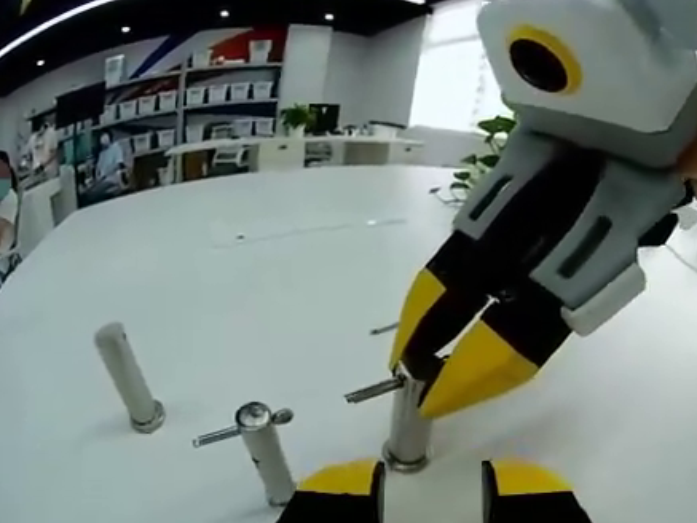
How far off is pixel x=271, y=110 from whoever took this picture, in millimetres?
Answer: 4875
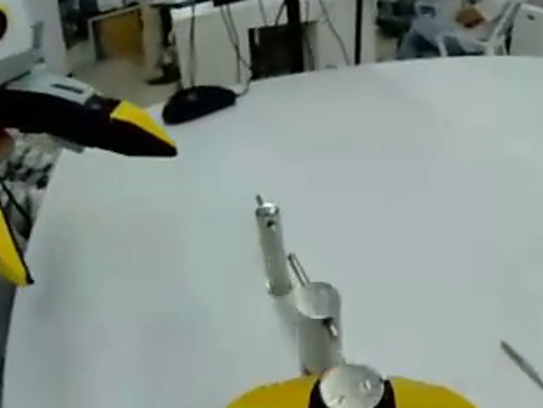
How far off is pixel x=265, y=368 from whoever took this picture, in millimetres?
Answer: 193
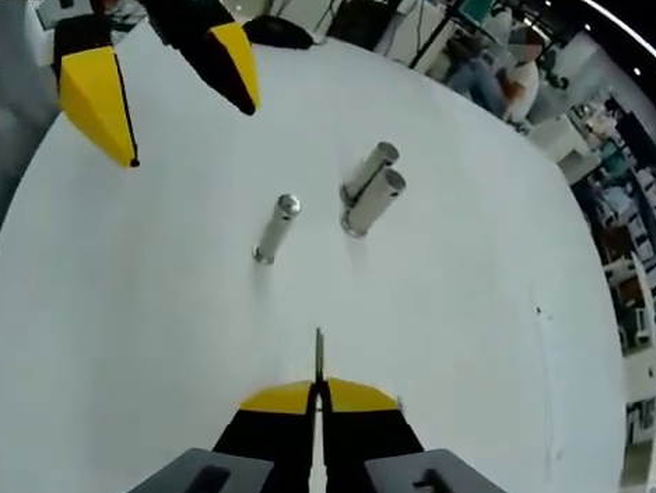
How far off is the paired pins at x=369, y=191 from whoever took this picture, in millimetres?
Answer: 216
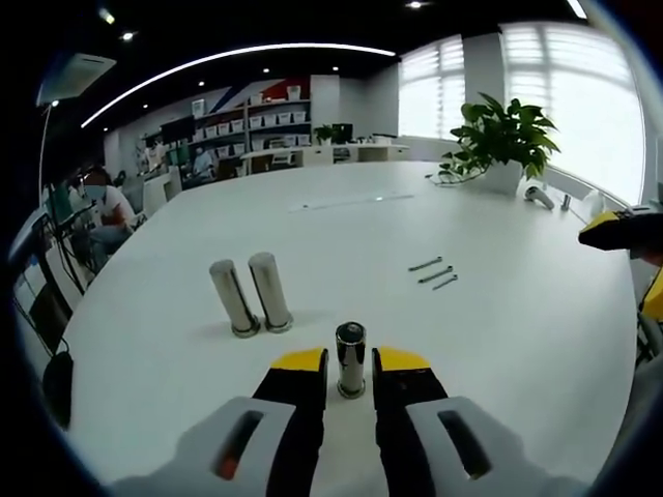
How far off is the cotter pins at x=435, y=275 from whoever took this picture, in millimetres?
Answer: 228
